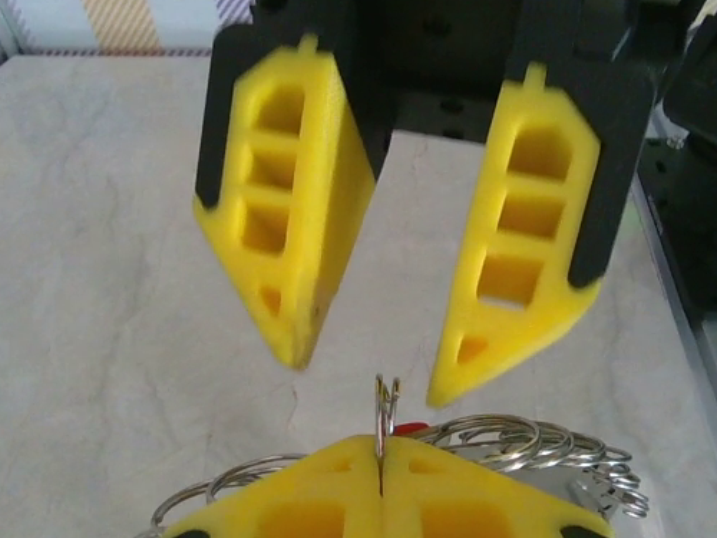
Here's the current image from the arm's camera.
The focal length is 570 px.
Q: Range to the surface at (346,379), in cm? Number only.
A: 35
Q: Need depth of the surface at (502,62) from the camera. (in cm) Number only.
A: 13
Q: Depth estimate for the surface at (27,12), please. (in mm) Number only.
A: 725
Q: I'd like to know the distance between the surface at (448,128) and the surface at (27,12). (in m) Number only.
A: 0.78
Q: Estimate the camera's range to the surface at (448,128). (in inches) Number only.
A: 6
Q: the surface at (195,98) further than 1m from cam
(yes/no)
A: no
